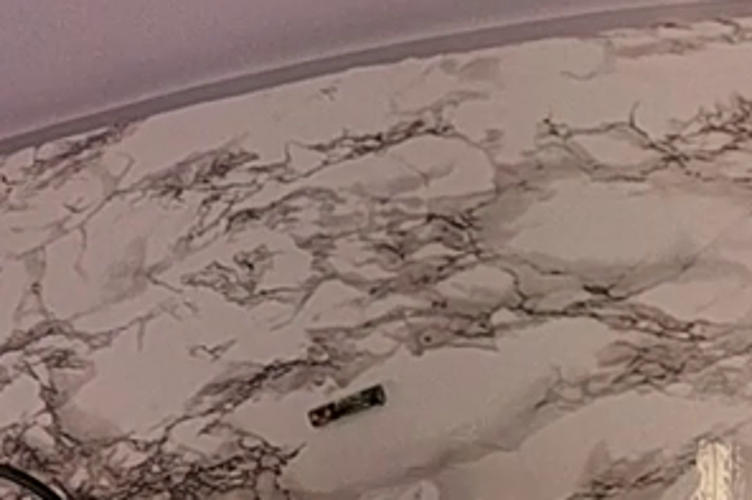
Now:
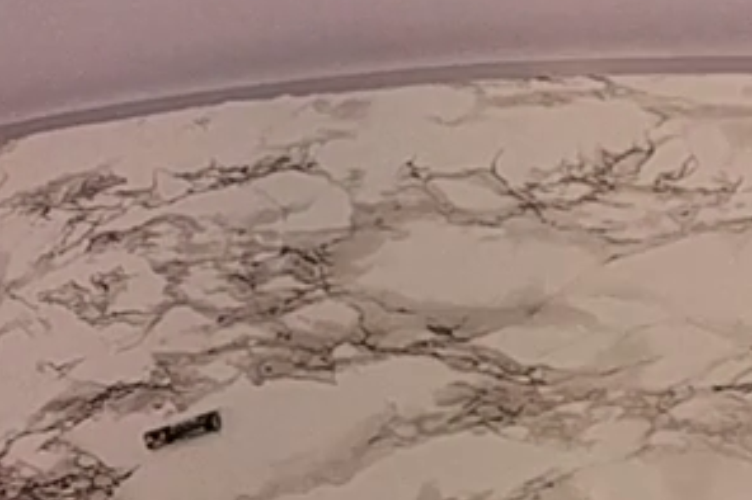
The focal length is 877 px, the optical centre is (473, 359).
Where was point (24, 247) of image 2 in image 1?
[160, 231]
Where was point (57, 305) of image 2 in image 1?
[202, 288]
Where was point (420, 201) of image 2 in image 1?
[562, 159]
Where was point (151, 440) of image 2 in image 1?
[316, 417]
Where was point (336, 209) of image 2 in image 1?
[478, 172]
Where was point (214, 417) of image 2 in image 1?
[378, 391]
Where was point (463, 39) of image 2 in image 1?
out of view
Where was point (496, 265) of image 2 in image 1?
[645, 220]
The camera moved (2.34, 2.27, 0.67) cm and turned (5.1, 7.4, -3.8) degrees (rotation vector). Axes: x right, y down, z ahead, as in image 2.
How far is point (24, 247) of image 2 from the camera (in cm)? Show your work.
In image 1: (160, 231)
Lens distortion: too large to triangulate
Depth ≈ 55.3 cm
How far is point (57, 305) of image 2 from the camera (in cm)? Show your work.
In image 1: (202, 288)
Lens distortion: too large to triangulate
Depth ≈ 51.9 cm
